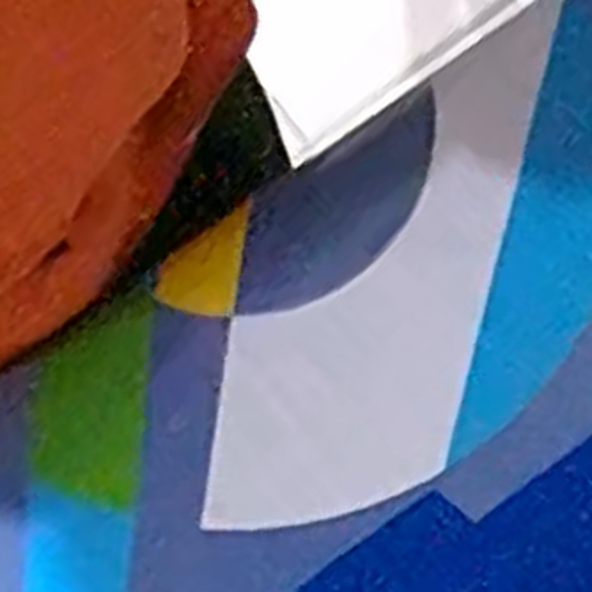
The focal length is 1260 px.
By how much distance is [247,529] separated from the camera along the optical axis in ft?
1.832

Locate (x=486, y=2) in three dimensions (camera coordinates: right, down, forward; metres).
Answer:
(0.232, -0.357, 1.538)

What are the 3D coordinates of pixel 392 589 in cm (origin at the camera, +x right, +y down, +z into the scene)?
(4.3, 13.0, 55.2)

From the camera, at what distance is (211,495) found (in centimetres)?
56.2

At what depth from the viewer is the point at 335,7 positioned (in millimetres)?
1612

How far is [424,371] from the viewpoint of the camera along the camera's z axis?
570 mm

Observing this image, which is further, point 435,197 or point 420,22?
point 420,22

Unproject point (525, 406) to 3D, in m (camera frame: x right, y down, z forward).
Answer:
(0.104, 0.050, 0.565)

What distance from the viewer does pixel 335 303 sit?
580 mm

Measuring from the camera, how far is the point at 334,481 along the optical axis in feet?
1.848

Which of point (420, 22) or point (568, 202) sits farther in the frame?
point (420, 22)

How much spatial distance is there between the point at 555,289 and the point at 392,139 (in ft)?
0.347

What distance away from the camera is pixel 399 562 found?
55.4 cm

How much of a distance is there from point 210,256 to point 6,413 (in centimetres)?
11.5

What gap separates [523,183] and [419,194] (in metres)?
0.048

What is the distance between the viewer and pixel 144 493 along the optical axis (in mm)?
559

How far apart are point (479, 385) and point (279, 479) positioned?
100 mm

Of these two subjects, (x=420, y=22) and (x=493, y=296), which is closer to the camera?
(x=493, y=296)

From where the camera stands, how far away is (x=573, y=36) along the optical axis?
588 mm

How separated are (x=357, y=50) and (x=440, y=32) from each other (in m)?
0.112

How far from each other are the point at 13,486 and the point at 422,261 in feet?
0.685
